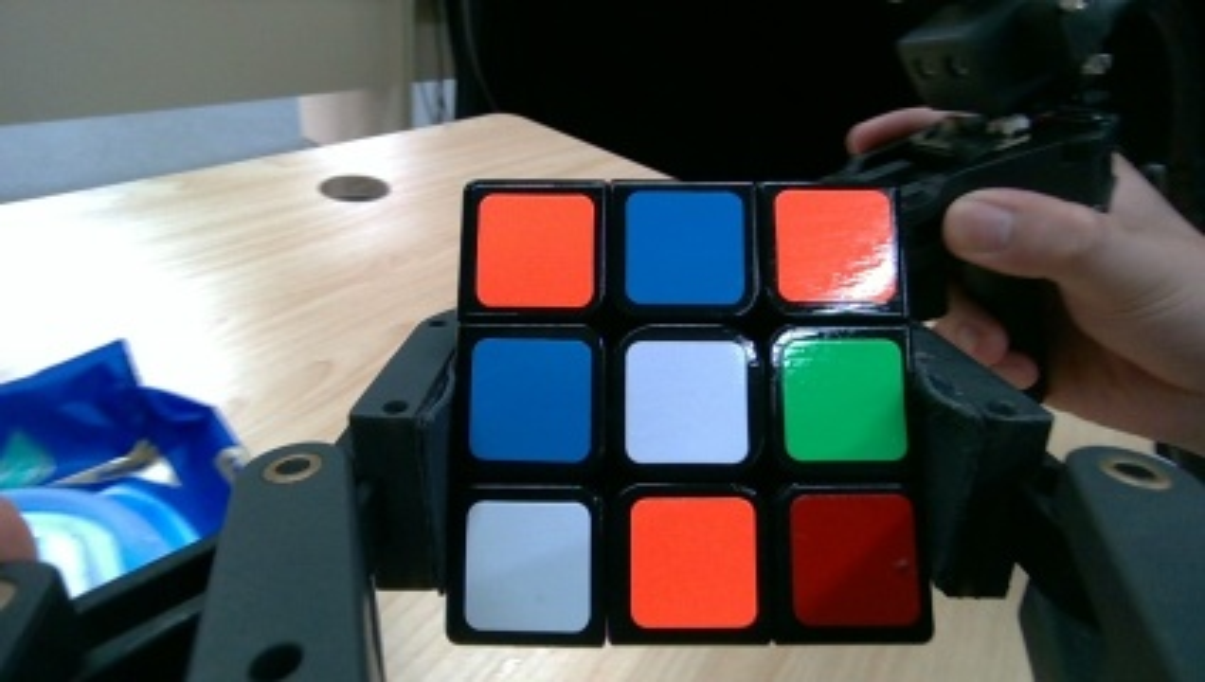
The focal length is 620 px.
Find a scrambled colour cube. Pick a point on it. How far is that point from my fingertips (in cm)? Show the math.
Where the fingertips would meet: pixel (656, 351), depth ≈ 11.2 cm
Scrambled colour cube: pixel (686, 413), depth ≈ 8.2 cm
Ahead = object depth - fingertip depth = 8.2 - 11.2 = -3.0 cm
Right of the fingertips ≈ 0.1 cm
Down from the fingertips ≈ 0.8 cm
Straight-line distance = sqrt(ahead^2 + right^2 + down^2) = sqrt((-3.0)^2 + 0.1^2 + 0.8^2) = 3.1 cm
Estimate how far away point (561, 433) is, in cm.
8.2
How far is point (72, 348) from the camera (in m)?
0.277
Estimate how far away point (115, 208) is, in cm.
38.0
